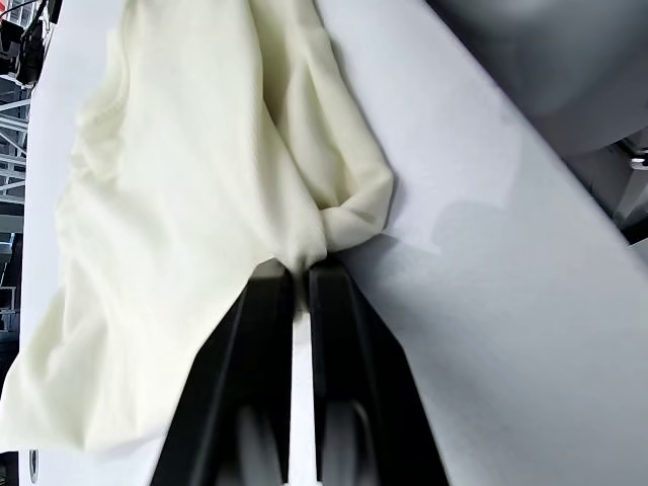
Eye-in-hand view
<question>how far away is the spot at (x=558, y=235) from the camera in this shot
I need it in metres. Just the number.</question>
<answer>0.068</answer>
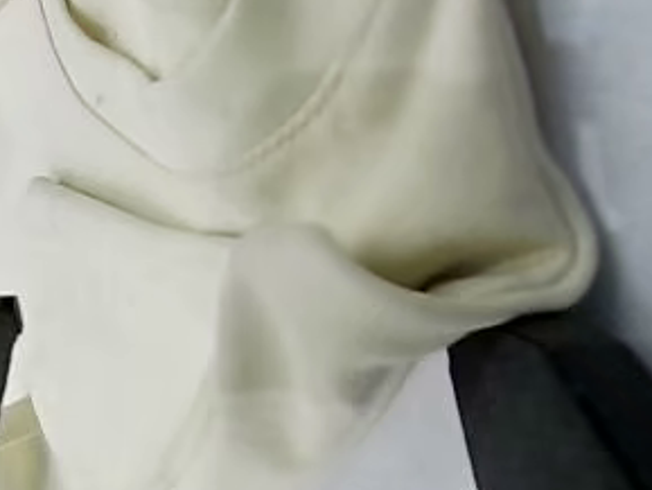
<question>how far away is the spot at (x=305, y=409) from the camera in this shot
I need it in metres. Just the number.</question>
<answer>0.093</answer>
